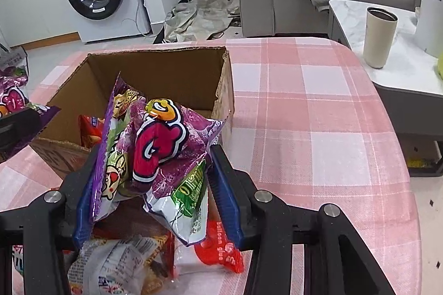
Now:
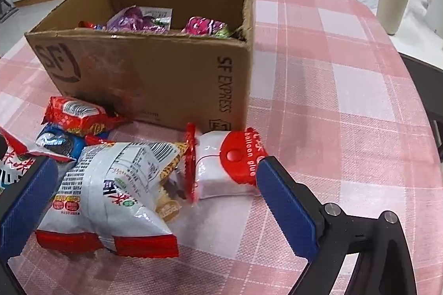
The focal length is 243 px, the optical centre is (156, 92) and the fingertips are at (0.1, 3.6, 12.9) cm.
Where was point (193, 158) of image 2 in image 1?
[173, 245]
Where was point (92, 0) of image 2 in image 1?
[82, 85]
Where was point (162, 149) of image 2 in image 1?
[144, 245]
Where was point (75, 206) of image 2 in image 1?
[79, 291]
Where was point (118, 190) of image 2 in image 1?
[109, 283]
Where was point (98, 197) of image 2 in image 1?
[95, 287]
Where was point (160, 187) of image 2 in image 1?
[146, 268]
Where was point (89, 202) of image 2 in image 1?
[89, 289]
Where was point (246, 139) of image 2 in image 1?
[217, 228]
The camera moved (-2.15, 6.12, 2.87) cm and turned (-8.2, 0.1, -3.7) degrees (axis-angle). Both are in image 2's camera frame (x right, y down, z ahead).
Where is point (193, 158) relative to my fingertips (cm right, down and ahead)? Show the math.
Same point in image 1: (173, 245)
Lens distortion: too large to triangulate
Depth by eye ≈ 17.7 cm
Right of the camera ≈ 2.8 cm
Down from the camera ≈ 5.0 cm
Offset = (right, down, depth) − fingertips = (2.8, 5.0, 17.7) − (0.1, 3.6, 12.9) = (2.7, 1.4, 4.8) cm
Is that point where the fingertips would close? no
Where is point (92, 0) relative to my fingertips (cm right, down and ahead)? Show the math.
Same point in image 1: (82, 85)
Lens distortion: too large to triangulate
Depth by eye ≈ 29.2 cm
Right of the camera ≈ -8.3 cm
Down from the camera ≈ -11.9 cm
Offset = (right, down, depth) − fingertips = (-8.3, -11.9, 29.2) − (0.1, 3.6, 12.9) = (-8.4, -15.5, 16.3) cm
Is that point where the fingertips would close? no
